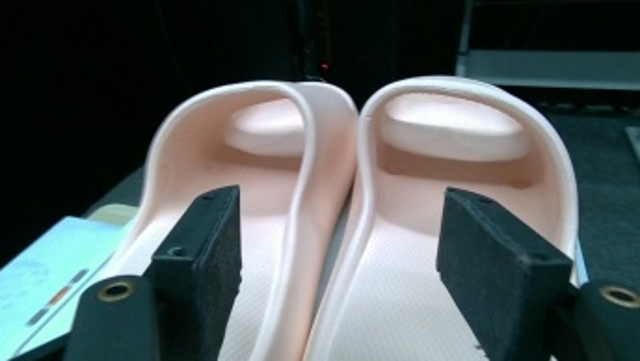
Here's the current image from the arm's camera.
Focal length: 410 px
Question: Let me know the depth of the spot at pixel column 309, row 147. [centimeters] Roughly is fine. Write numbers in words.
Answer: twenty centimetres

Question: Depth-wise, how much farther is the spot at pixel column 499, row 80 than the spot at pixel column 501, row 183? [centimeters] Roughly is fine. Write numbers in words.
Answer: one hundred seventy-one centimetres

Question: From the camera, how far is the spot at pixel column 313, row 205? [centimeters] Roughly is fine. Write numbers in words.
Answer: twenty centimetres

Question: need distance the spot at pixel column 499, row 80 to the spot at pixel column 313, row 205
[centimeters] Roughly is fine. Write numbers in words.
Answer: one hundred ninety-eight centimetres

